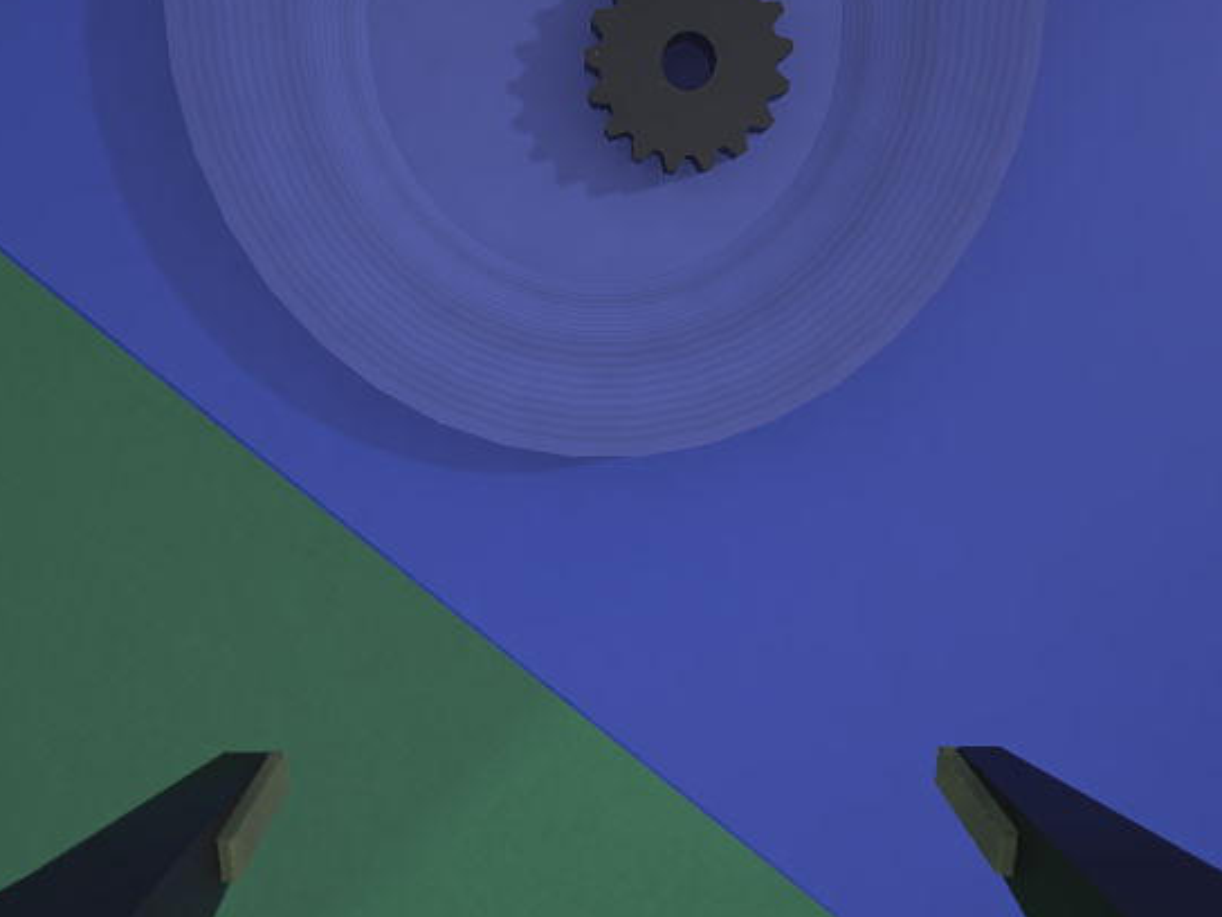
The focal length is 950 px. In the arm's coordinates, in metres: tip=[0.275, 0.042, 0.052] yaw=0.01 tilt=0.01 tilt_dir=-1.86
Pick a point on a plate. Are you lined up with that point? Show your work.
Plate: at (544, 230)
Going straight down, the gripper lands at: (601, 535)
Gap right in the picture: about -0.014 m
Gap up in the picture: about 0.078 m
Picture right, in the arm's axes = (cos(yaw), sin(yaw)) = (cos(0.01), sin(0.01)) = (1.000, 0.010)
Picture up, in the arm's axes = (-sin(yaw), cos(yaw)) = (-0.010, 1.000)
Move = gap right * picture right + gap up * picture up = -0.014 * (1.000, 0.010) + 0.078 * (-0.010, 1.000) = (-0.015, 0.078) m
New position = tip + move = (0.275, 0.042) + (-0.015, 0.078) = (0.260, 0.120) m
Length of the move = sqrt((-0.015)^2 + 0.078^2) = 0.079 m
Lined up (within 0.02 m)? 0.079 >= 0.02, so no
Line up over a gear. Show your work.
Gear: at (726, 46)
Going straight down, the gripper lands at: (601, 535)
Gap right in the picture: about 0.027 m
Gap up in the picture: about 0.116 m
Picture right, in the arm's axes = (cos(yaw), sin(yaw)) = (cos(0.01), sin(0.01)) = (1.000, 0.010)
Picture up, in the arm's axes = (-sin(yaw), cos(yaw)) = (-0.010, 1.000)
Move = gap right * picture right + gap up * picture up = 0.027 * (1.000, 0.010) + 0.116 * (-0.010, 1.000) = (0.026, 0.116) m
New position = tip + move = (0.275, 0.042) + (0.026, 0.116) = (0.301, 0.158) m
Length of the move = sqrt(0.026^2 + 0.116^2) = 0.119 m
Lined up before the move (within 0.02 m)? 0.119 >= 0.02, so no
